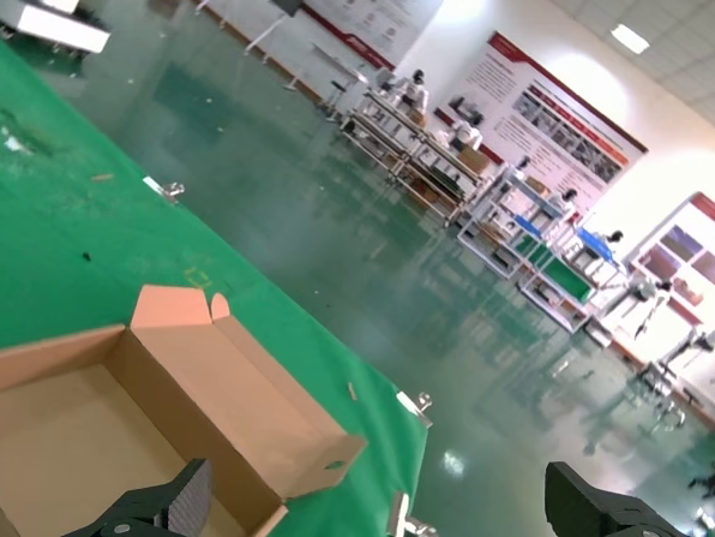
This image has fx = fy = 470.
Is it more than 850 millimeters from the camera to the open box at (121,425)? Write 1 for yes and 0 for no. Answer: 0
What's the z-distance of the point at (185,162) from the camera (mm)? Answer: 3009 millimeters
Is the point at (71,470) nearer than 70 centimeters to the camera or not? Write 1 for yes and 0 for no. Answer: 1
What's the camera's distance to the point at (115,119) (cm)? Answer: 283.9 centimeters
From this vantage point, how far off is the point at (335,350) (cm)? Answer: 78.4 centimeters
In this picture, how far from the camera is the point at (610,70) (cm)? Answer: 590.8 centimeters
